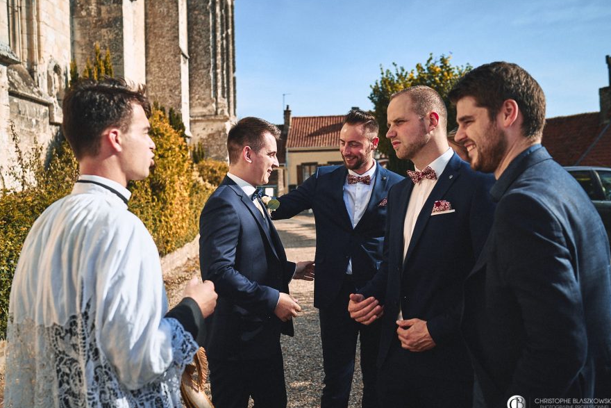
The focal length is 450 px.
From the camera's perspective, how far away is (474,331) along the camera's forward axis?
1.71 metres

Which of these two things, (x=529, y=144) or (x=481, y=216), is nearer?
(x=529, y=144)

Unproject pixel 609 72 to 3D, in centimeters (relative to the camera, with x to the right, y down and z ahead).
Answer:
(1420, -612, 2117)

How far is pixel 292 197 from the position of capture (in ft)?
12.6

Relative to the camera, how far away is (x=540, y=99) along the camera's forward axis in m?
1.66

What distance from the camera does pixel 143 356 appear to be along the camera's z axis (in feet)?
4.49

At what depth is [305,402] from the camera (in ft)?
12.4

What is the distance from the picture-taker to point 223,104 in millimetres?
22060

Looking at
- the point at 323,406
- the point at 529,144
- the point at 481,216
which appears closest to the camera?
the point at 529,144

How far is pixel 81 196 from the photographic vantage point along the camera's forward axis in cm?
150

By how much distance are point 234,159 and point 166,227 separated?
6011 mm

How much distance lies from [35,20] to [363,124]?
9063 mm

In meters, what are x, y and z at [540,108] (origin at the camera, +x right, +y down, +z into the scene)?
(0.86, -0.35, 1.66)

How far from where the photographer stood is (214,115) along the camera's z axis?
2172 cm

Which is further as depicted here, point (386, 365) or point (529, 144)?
point (386, 365)

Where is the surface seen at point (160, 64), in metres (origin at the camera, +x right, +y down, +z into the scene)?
(-5.94, -5.70, 18.42)

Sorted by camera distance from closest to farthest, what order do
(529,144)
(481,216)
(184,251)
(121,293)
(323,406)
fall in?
(121,293)
(529,144)
(481,216)
(323,406)
(184,251)

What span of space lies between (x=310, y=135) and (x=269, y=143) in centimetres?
3795

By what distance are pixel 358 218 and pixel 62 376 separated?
2.35m

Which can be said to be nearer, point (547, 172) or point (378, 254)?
point (547, 172)

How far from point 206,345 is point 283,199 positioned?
60.4 inches

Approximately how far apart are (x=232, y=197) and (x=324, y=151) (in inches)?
1451

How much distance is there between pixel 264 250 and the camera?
277cm
